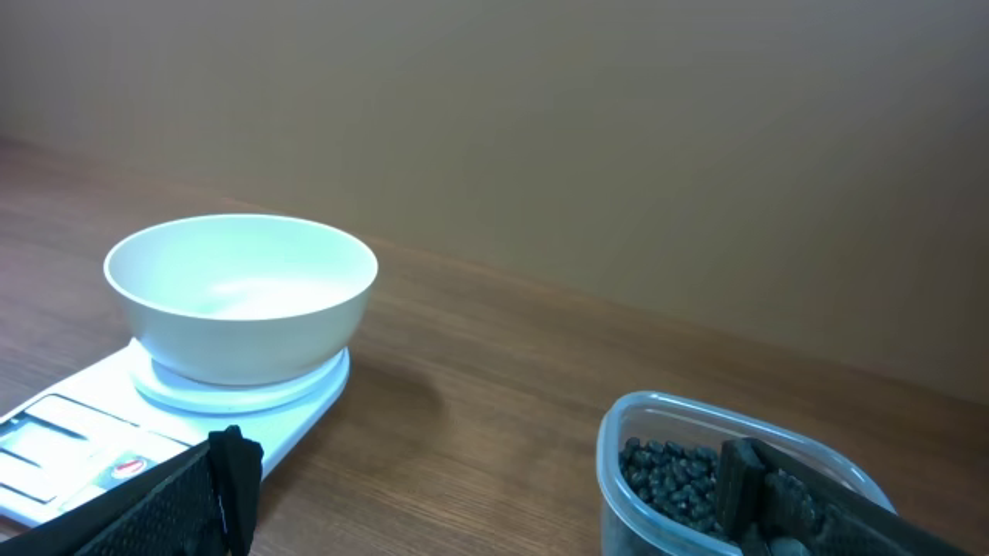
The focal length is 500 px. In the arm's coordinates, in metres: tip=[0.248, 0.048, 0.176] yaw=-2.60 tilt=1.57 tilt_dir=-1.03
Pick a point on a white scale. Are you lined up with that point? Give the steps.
White scale: pixel (125, 414)
Spot straight below the gripper: below the picture
Error right in the picture ≈ -0.197 m
Error up in the picture ≈ 0.166 m
Picture right, in the arm's axes = (cos(yaw), sin(yaw)) = (cos(-2.60), sin(-2.60)) = (-0.857, -0.516)
Picture up, in the arm's axes = (-sin(yaw), cos(yaw)) = (0.516, -0.857)
Move = error right · picture right + error up · picture up = -0.197 · (-0.857, -0.516) + 0.166 · (0.516, -0.857) = (0.254, -0.041) m
New position = tip + move = (0.248, 0.048) + (0.254, -0.041) = (0.502, 0.007) m
Length of the move = √(0.254² + (-0.041)²) = 0.257 m
Lined up (within 0.02 m)? 0.257 ≥ 0.02, so no
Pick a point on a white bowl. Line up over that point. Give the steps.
White bowl: pixel (241, 286)
Spot straight below the gripper: below the picture
Error right in the picture ≈ -0.181 m
Error up in the picture ≈ 0.291 m
Picture right, in the arm's axes = (cos(yaw), sin(yaw)) = (cos(-2.60), sin(-2.60)) = (-0.857, -0.516)
Picture up, in the arm's axes = (-sin(yaw), cos(yaw)) = (0.516, -0.857)
Move = error right · picture right + error up · picture up = -0.181 · (-0.857, -0.516) + 0.291 · (0.516, -0.857) = (0.305, -0.156) m
New position = tip + move = (0.248, 0.048) + (0.305, -0.156) = (0.553, -0.108) m
Length of the move = √(0.305² + (-0.156)²) = 0.343 m
Lined up already (within 0.02 m)? 0.343 ≥ 0.02, so no
